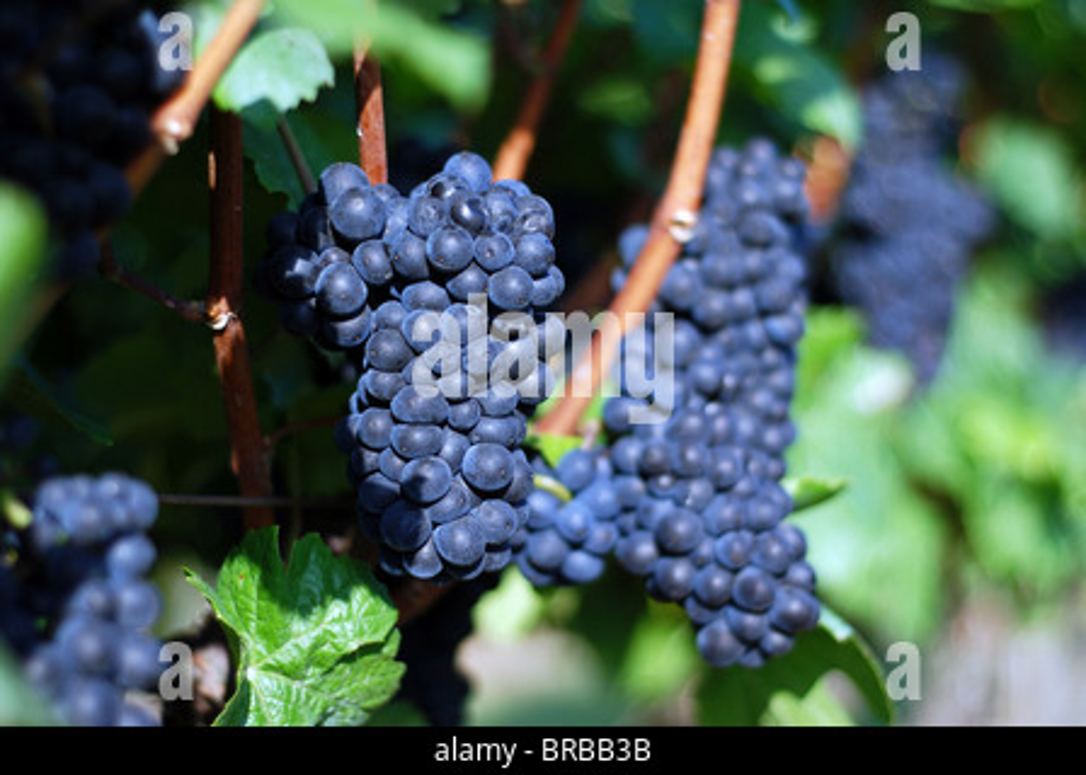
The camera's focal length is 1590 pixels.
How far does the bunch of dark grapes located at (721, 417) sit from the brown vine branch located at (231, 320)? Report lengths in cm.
16.3cm.
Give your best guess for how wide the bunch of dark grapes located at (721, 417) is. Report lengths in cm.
6.0cm.
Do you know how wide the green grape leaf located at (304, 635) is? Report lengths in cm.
6.1cm.
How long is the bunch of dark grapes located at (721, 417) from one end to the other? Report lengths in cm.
16.1cm.
